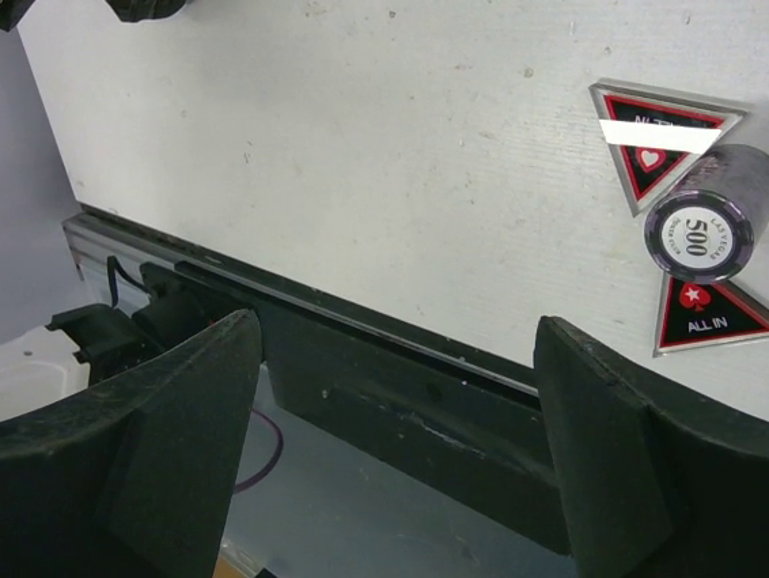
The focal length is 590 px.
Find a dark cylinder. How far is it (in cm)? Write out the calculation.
Position in the image: (709, 218)
Edges: (682, 179), (753, 250)
Size in the image = sqrt((753 - 682)**2 + (250 - 179)**2) = 100 px
Real size ~ 3.7 cm
Distance = focal length * real size / size in the image = 590 * 3.7 / 100 = 21.8 cm
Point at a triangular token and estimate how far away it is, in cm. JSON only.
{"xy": [713, 316], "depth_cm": 30.0}
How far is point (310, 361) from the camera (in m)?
0.56
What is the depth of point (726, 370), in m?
0.31
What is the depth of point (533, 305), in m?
0.38
